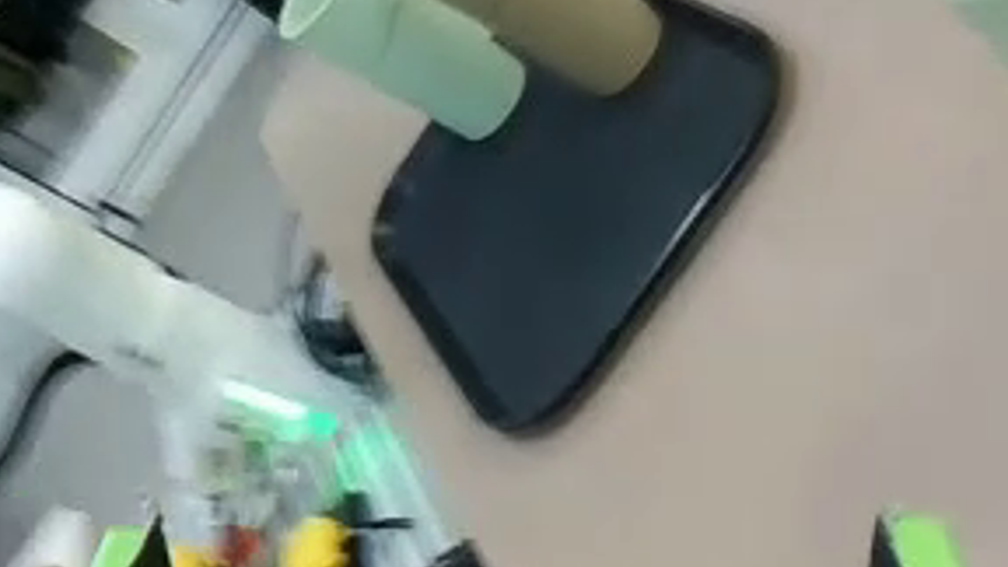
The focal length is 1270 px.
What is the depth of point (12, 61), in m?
4.009
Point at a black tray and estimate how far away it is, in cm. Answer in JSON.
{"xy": [533, 239], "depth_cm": 76.6}
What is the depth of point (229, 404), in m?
1.143
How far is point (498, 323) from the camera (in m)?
0.749
